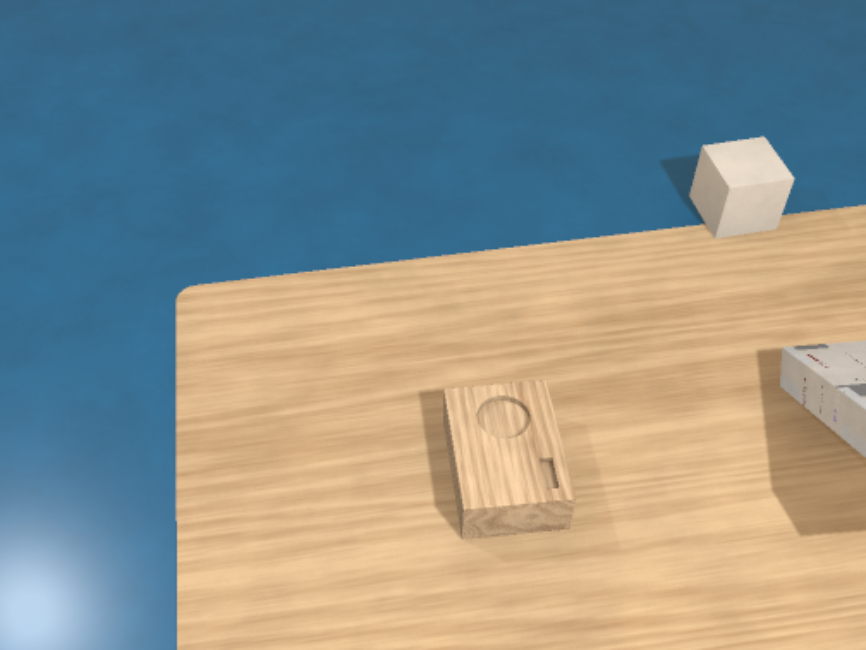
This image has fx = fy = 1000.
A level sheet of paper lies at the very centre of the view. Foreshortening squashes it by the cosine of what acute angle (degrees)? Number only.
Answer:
41
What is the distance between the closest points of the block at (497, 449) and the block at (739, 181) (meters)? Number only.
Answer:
0.23
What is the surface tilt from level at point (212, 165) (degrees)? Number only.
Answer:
0
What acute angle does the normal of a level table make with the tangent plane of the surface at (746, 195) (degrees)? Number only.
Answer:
1
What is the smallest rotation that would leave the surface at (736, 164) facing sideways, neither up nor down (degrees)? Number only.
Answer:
90
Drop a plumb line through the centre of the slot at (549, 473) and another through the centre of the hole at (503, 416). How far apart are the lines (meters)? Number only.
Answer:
0.05
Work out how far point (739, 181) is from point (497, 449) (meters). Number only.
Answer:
0.31
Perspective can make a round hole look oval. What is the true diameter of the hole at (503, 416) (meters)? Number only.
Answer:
0.03
